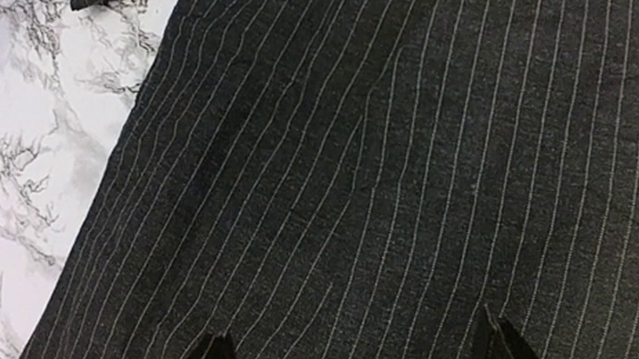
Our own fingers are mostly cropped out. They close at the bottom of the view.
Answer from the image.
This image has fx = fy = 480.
**Question:** Do I correct left or right to get aligned with the cloth at 457,84?
**Answer:** Going by the photo, right.

**Question:** Would moving the gripper 5.2 cm in its pointing direction leave it still before the cloth at 457,84? (yes/no)
**Answer:** Yes

**Question:** For the cloth at 457,84, give the up-or-down offset from the gripper's boresight in the wrist image. Give it in cm.
**Answer:** Nudge it 1 cm up.

